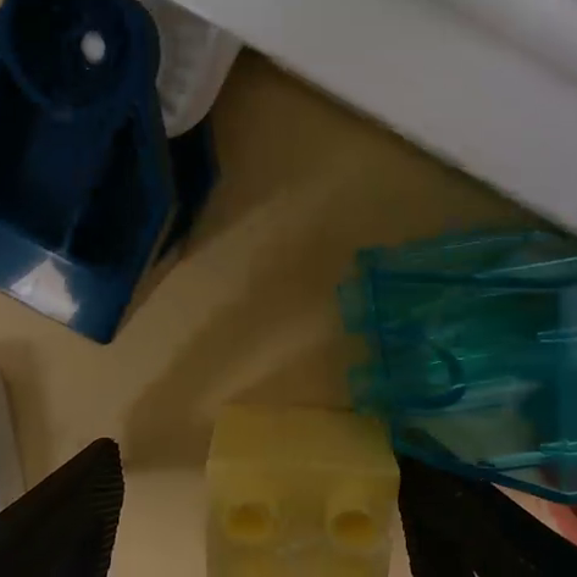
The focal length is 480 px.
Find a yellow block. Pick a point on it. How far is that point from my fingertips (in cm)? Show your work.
Where the fingertips would meet: pixel (260, 461), depth ≈ 9.5 cm
Yellow block: pixel (303, 480), depth ≈ 7.8 cm
Ahead = object depth − fingertip depth = 7.8 − 9.5 = -1.7 cm
Right of the fingertips ≈ 0.7 cm
Down from the fingertips ≈ -0.3 cm
Straight-line distance = √(ahead² + right² + down²) = √((-1.7)² + 0.7² + (-0.3)²) = 1.9 cm
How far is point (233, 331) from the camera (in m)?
0.092
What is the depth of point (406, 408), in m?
0.072
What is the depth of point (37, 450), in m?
0.102
